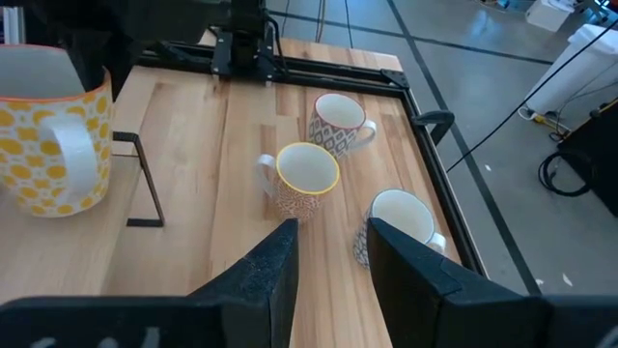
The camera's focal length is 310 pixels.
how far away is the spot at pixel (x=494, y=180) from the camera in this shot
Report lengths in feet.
6.5
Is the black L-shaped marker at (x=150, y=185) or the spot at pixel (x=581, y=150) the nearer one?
black L-shaped marker at (x=150, y=185)
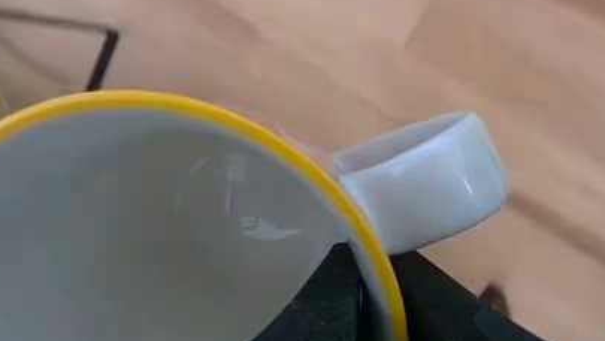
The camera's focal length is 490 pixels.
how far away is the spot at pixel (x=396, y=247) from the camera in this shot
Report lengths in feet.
0.3
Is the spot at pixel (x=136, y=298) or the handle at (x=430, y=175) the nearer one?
handle at (x=430, y=175)
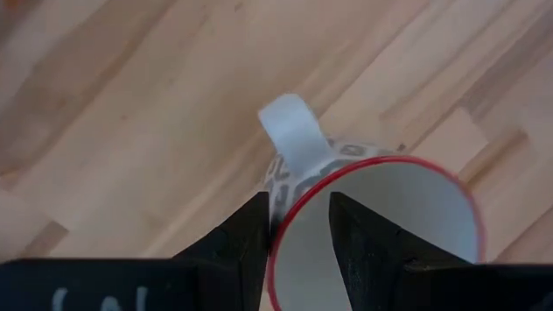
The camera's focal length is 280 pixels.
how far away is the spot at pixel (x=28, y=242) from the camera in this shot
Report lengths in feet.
0.6
